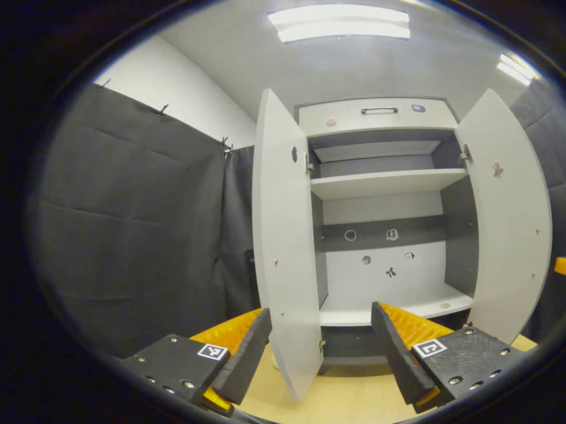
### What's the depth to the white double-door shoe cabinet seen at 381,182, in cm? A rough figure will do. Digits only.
50

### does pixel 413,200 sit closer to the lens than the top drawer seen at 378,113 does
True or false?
False.

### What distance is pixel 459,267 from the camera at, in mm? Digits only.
426

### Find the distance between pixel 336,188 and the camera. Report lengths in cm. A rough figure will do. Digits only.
57

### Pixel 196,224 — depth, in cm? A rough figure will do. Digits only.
98

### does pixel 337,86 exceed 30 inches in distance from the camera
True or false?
True.

